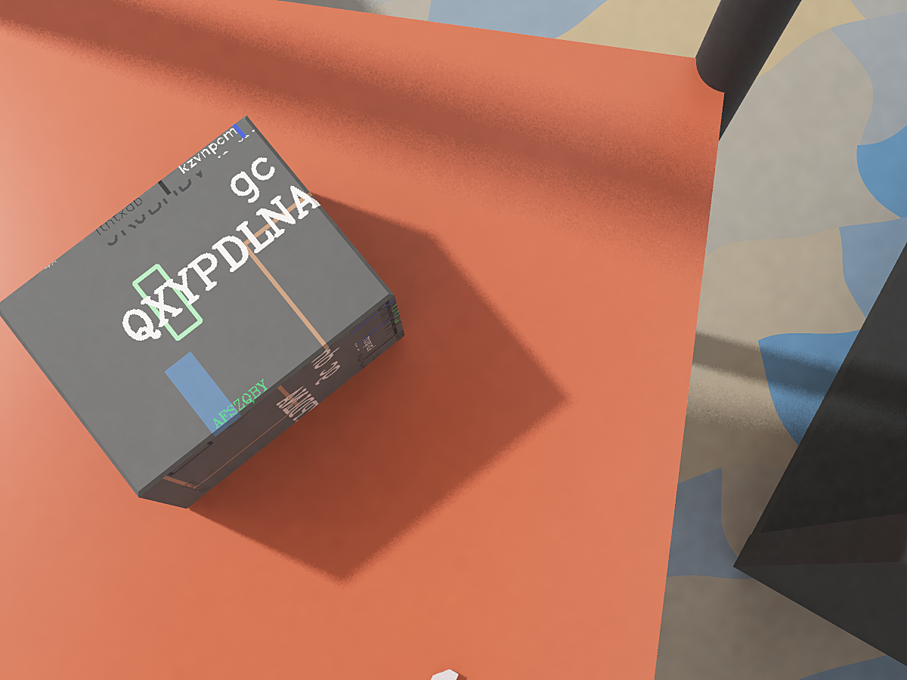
Work out how far the spot at x=670, y=56 is from the camera's viewpoint. In cm, please. Leave out the unit.
Answer: 31.9
I want to know how far the box at x=204, y=318 is from the camera. In cm, please. Leave out the unit.
Answer: 26.1
The box at x=204, y=318 is how far from the spot at x=54, y=460 (cm)? Leave out the unit.
Answer: 6.8
The spot at x=899, y=402 and the spot at x=673, y=171: which of them is farther from the lens?
Answer: spot at x=899, y=402
How far does the camera sit from the spot at x=459, y=116 (cm)? Leave out the unit.
Answer: 31.7
Out of the spot at x=265, y=37 and the spot at x=857, y=457, which is closer in?
Answer: spot at x=265, y=37
From the spot at x=857, y=457, how far is the spot at x=670, y=56 (cm)? Leave out the unit.
Answer: 35.0
